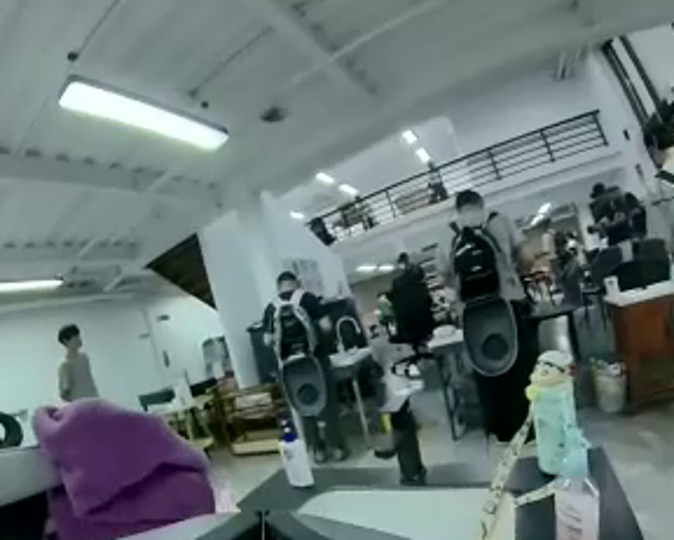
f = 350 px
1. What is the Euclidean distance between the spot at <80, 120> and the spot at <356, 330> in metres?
2.83 metres
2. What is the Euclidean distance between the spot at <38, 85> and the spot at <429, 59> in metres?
2.75 metres
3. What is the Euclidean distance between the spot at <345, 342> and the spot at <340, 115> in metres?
2.04 metres
